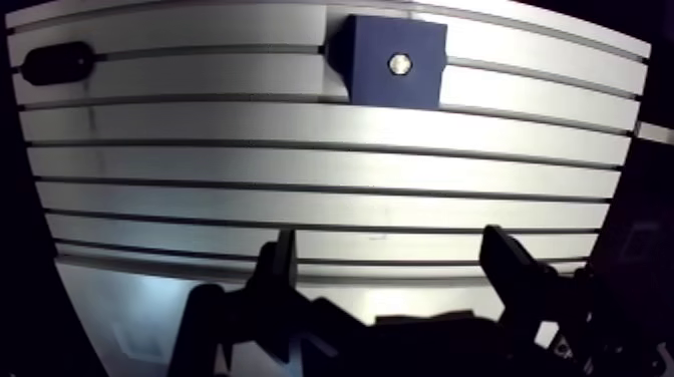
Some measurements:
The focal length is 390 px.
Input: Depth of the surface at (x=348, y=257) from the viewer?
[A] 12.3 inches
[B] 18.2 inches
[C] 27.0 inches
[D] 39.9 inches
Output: [B]
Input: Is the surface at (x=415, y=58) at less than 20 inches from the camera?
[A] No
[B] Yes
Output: [B]
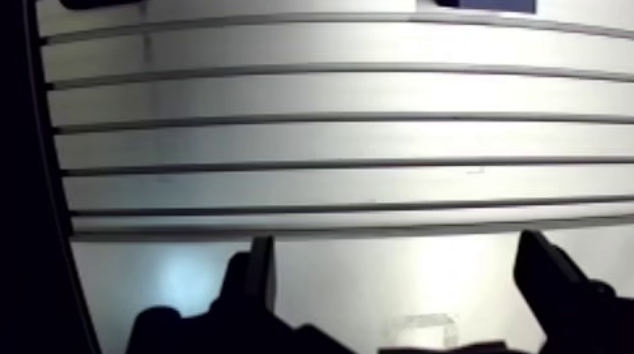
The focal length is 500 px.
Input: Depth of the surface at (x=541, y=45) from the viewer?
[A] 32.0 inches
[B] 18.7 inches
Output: [B]
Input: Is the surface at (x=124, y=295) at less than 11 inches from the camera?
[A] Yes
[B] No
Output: [B]
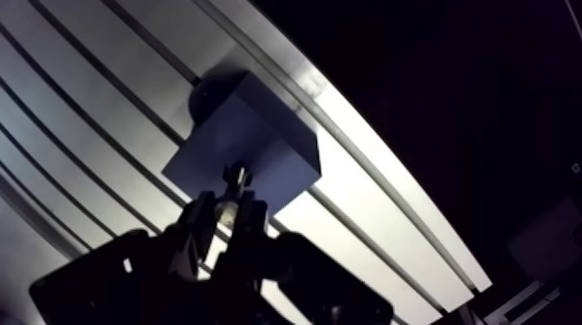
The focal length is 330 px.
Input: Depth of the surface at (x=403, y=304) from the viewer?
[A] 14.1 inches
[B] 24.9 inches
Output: [A]
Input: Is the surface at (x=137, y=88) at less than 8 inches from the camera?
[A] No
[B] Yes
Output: [A]
